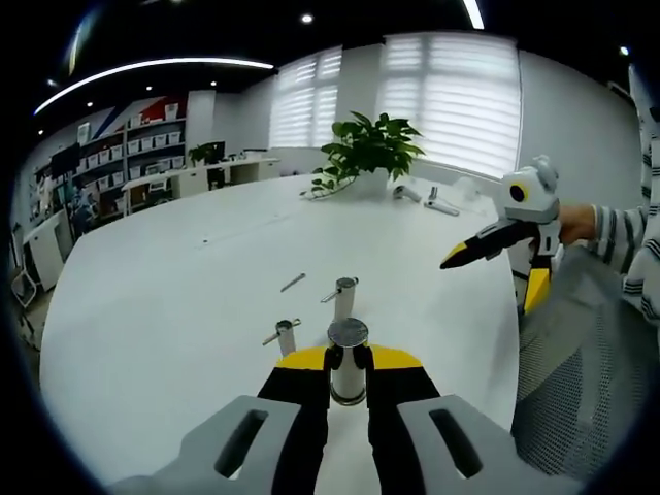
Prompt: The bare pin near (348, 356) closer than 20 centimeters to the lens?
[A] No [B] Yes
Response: B

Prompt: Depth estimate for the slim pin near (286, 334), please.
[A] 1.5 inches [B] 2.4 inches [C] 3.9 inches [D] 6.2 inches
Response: D

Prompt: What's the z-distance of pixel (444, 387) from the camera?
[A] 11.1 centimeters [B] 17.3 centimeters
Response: B

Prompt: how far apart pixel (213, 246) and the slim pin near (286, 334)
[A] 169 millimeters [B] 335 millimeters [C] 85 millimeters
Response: B

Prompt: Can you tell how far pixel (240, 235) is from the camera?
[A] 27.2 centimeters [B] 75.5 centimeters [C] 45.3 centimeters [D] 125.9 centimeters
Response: C

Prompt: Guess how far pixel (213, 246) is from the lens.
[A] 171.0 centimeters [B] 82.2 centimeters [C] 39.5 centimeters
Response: C

